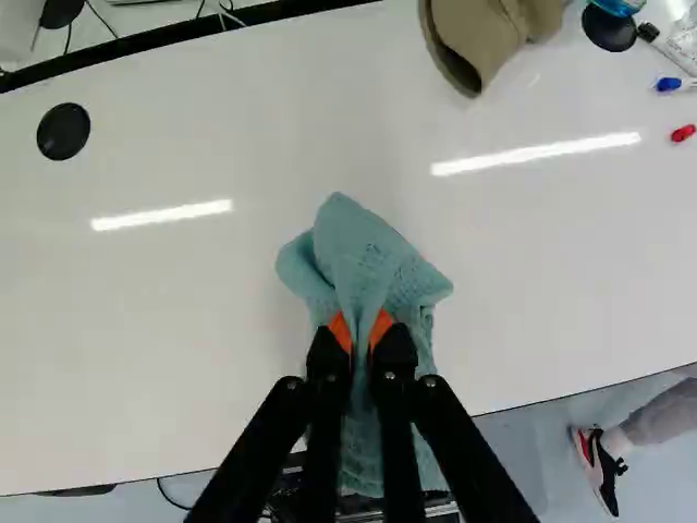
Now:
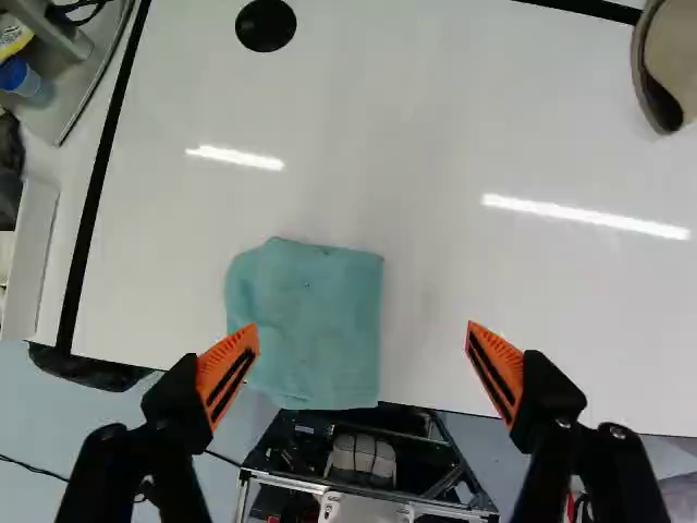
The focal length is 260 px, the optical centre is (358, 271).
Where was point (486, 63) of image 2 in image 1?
[279, 95]
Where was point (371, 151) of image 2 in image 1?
[195, 220]
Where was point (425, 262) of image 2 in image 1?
[278, 308]
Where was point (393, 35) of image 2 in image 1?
[183, 99]
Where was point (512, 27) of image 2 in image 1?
[294, 49]
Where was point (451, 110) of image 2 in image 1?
[259, 153]
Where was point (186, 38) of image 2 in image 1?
[3, 175]
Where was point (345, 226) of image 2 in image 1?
[193, 300]
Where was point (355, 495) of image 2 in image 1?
out of view
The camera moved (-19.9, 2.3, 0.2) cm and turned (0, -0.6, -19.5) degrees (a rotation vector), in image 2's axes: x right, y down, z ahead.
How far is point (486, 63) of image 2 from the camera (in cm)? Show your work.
In image 1: (279, 95)
Lens distortion: small
Without the rotation = (279, 95) rotated by (0, 0.6, 19.5) degrees = (345, 80)
Disparity in x = 345 − 486 = -141 px
Pixels from centre = 345 − 358 = -13 px
Depth = (focal length × move right − pixels from centre × move ahead) ÷ disparity = (260 × (-19.9) − (-13) × 0.2) ÷ (-141) = (-5174 − (-2.6)) ÷ (-141) = -5171.4 ÷ (-141) = 36.7 cm
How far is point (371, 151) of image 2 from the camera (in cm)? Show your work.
In image 1: (195, 220)
Lens distortion: small
Without the rotation = (195, 220) rotated by (0, 0.6, 19.5) degrees = (225, 170)
Disparity in x = 225 − 371 = -146 px
Pixels from centre = 225 − 358 = -133 px
Depth = (focal length × move right − pixels from centre × move ahead) ÷ disparity = (260 × (-19.9) − (-133) × 0.2) ÷ (-146) = (-5174 − (-26.6)) ÷ (-146) = -5147.4 ÷ (-146) = 35.3 cm
